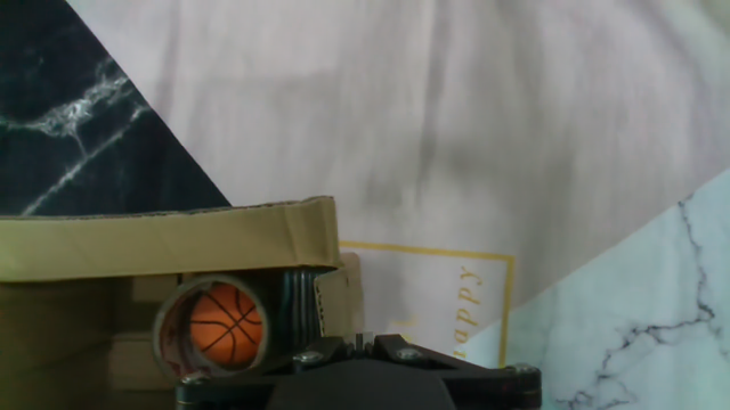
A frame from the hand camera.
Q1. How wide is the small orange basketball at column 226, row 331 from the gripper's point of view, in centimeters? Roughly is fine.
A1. 5 cm

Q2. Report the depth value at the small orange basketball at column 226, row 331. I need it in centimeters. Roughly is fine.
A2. 37 cm

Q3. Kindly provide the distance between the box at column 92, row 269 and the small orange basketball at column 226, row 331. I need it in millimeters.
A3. 113 mm

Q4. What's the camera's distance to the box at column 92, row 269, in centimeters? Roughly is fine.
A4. 28 cm

